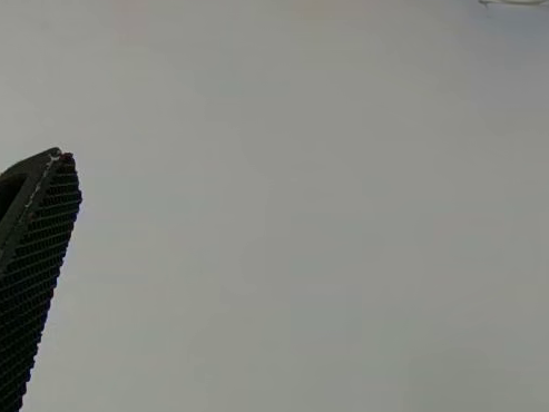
### Point 476,228 further away than point 223,104?
Options: No | Yes
No

### Point 470,117 further away than point 193,340?
Options: Yes | No
Yes

### Looking at this photo, what's the depth of point 170,351?
Options: 0.67 metres | 0.42 metres | 0.27 metres | 0.17 metres
0.27 metres

### How far into the scene is point 133,394, counting from the camera?
Options: 0.25 metres | 0.57 metres | 0.38 metres
0.25 metres

### If you measured straight from point 476,228 to point 223,104 with a ruler, what would you get?
Options: 0.04 metres | 0.16 metres | 0.08 metres | 0.02 metres
0.16 metres

### Find the depth of point 128,340.
Options: 0.27 metres | 0.16 metres
0.27 metres

